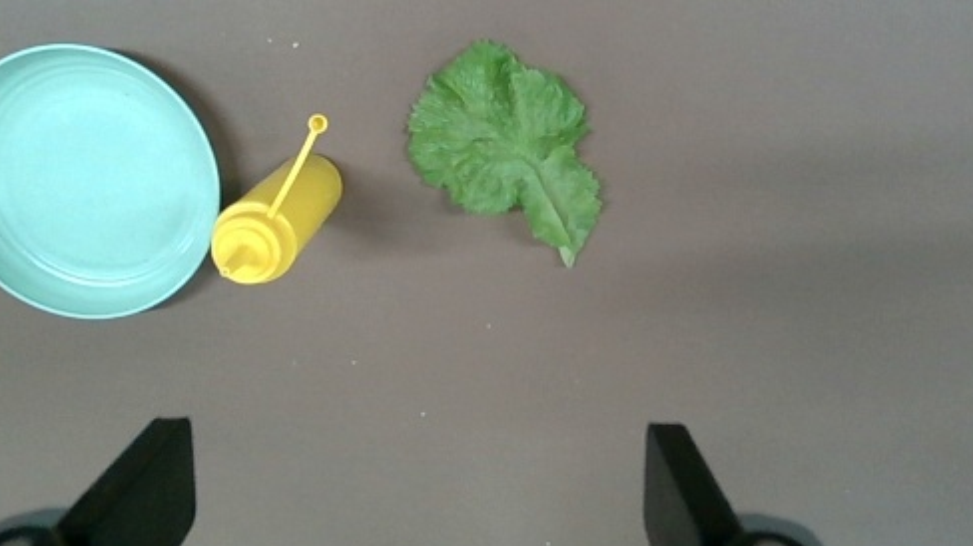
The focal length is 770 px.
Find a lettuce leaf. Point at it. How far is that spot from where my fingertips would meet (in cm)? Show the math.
Where the fingertips would meet: pixel (426, 441), depth ≈ 16.4 cm
Lettuce leaf: pixel (497, 126), depth ≈ 53.7 cm
Forward = object depth - fingertip depth = 53.7 - 16.4 = 37.3 cm
Right of the fingertips ≈ 2.5 cm
Down from the fingertips ≈ -8.4 cm
Distance = sqrt(forward^2 + right^2 + down^2) = sqrt(37.3^2 + 2.5^2 + (-8.4)^2) = 38.3 cm
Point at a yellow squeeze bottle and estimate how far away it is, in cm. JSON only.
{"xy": [262, 232], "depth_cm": 40.9}
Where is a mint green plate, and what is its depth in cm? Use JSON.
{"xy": [80, 176], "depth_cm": 55.6}
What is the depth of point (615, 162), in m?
0.552
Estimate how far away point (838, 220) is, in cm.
55.7
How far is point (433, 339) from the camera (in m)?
0.584
